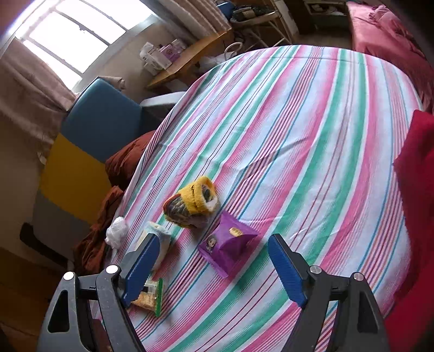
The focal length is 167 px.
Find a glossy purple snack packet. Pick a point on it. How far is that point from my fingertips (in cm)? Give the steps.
Where the fingertips would meet: pixel (214, 235), depth: about 12.9 cm
Glossy purple snack packet: pixel (228, 246), depth: about 16.0 cm
Forward = object depth - fingertip depth = 16.0 - 12.9 = 3.1 cm
Right of the fingertips: about 1.4 cm
Down from the fingertips: about 2.2 cm
Distance = sqrt(forward^2 + right^2 + down^2) = sqrt(3.1^2 + 1.4^2 + 2.2^2) = 4.1 cm
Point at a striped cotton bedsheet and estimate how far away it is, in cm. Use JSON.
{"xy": [312, 141], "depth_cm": 17.9}
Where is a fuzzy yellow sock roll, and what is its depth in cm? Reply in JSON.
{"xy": [193, 203], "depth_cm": 20.0}
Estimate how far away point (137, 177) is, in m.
0.38
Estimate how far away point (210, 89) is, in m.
0.39
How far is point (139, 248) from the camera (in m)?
0.09
